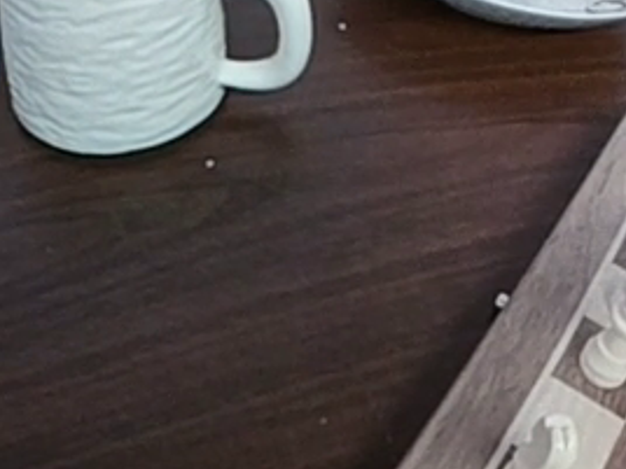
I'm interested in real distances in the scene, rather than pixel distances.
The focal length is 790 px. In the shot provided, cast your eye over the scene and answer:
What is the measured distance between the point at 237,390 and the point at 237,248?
6.3cm

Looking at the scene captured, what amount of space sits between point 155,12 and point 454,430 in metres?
0.188

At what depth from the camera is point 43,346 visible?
27.2cm

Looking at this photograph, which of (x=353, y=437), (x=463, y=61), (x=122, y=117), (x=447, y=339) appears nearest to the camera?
(x=353, y=437)

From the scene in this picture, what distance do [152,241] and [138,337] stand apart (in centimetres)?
4.5

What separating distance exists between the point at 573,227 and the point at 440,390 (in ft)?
0.278

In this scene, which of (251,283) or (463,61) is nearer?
(251,283)

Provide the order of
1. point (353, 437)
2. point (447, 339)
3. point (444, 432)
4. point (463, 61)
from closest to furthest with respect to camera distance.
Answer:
1. point (444, 432)
2. point (353, 437)
3. point (447, 339)
4. point (463, 61)

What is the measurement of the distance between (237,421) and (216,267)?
67 mm

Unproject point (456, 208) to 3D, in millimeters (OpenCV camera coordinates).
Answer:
(60, -11, 330)

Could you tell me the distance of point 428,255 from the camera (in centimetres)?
31.2

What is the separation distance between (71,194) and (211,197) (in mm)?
59

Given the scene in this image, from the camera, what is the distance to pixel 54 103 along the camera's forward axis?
0.313 m

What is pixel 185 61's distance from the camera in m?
0.316

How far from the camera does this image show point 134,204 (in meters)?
0.319

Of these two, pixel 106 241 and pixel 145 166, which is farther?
pixel 145 166

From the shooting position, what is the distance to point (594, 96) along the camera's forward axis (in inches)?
15.46

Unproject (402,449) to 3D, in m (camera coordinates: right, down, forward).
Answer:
(0.031, 0.072, 0.257)

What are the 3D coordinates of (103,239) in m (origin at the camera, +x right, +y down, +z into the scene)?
(-0.083, 0.001, 0.306)

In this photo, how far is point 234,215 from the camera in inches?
12.53

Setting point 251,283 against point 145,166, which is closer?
point 251,283

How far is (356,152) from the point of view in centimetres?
34.7

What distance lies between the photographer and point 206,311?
0.287 m
